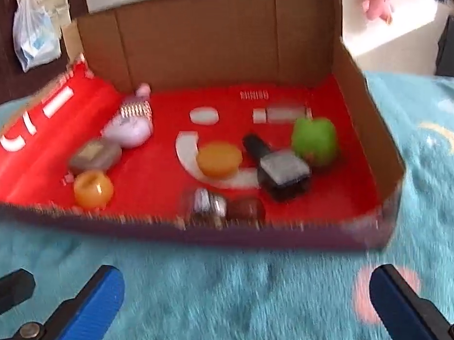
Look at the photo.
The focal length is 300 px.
Input: Which way must the green toy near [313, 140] move to reach the cardboard tray near [243, 36], left or right?
A: right
B: left
Output: B
Input: Compared with 2 cm, is the green toy narrower?
A: Yes
B: No
Output: B
Input: The cardboard tray near [243, 36] is the goal; which way does the green toy move relative to the camera: farther or closer?
A: farther
B: closer
Output: A
